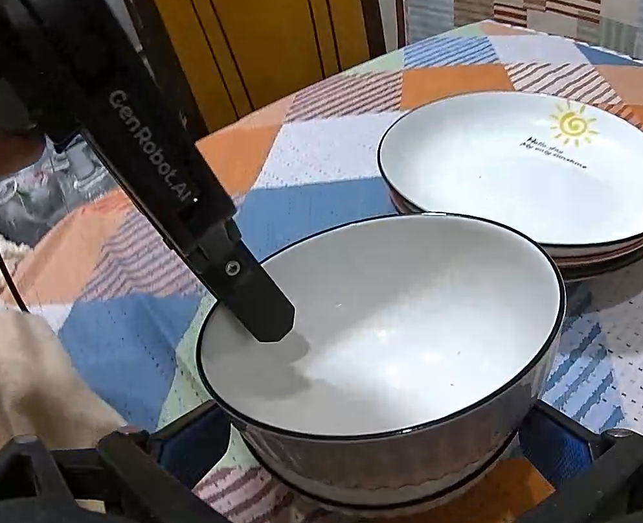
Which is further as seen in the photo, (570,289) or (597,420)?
(570,289)

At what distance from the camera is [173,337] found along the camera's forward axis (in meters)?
0.30

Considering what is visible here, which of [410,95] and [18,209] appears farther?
[18,209]

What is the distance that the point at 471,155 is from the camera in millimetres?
349

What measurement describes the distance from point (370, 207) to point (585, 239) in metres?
0.16

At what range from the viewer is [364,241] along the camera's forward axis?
0.18 metres

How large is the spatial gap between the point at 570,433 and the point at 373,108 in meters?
0.45

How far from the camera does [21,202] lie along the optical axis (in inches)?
55.15

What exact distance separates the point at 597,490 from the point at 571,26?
1.51m

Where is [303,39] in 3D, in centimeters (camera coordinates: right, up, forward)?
(-3.6, 36.6, 74.2)

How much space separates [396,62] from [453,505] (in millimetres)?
543

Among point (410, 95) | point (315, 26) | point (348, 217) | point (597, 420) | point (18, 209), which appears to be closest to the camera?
point (597, 420)

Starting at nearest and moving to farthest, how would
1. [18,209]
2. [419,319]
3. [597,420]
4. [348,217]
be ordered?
1. [419,319]
2. [597,420]
3. [348,217]
4. [18,209]

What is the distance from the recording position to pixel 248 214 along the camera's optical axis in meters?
0.39

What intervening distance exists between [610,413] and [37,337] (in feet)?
0.99

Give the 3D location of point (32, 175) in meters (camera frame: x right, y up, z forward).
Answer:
(-1.013, 0.312, 1.459)

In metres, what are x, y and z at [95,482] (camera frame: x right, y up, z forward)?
(-0.046, -0.042, 0.081)

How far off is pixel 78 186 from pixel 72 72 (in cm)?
140.7

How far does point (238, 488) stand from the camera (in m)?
0.22

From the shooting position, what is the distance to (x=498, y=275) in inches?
6.15

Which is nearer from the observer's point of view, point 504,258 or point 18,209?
point 504,258

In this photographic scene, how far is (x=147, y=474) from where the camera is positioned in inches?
2.91

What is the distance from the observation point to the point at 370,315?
0.578 feet
